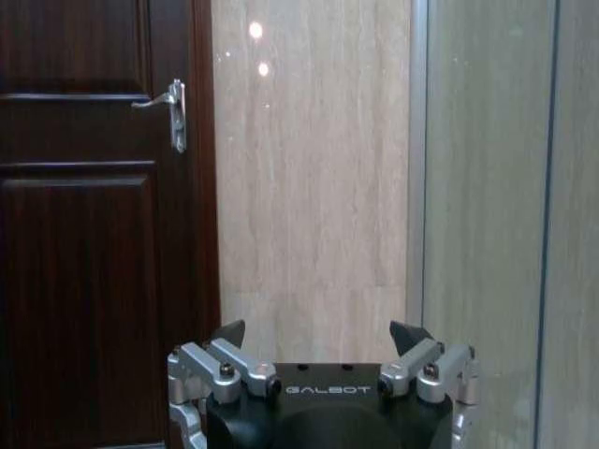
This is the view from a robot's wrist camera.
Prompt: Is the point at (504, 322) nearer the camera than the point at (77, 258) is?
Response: Yes

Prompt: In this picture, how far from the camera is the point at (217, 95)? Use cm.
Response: 73.6 centimeters

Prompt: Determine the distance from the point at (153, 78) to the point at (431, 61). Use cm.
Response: 72.2 centimeters

